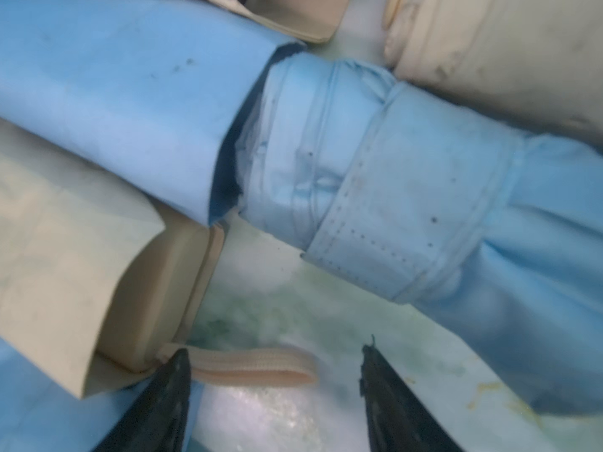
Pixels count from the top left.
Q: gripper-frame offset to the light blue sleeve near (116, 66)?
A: Expressed in the hand's own frame, the displacement to the light blue sleeve near (116, 66) is 4.2cm to the left, 8.5cm up and 2.1cm forward.
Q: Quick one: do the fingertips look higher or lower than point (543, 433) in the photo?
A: In the photo, the fingertips appear higher than point (543, 433).
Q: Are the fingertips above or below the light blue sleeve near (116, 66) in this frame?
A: The fingertips appear below the light blue sleeve near (116, 66) in the frame.
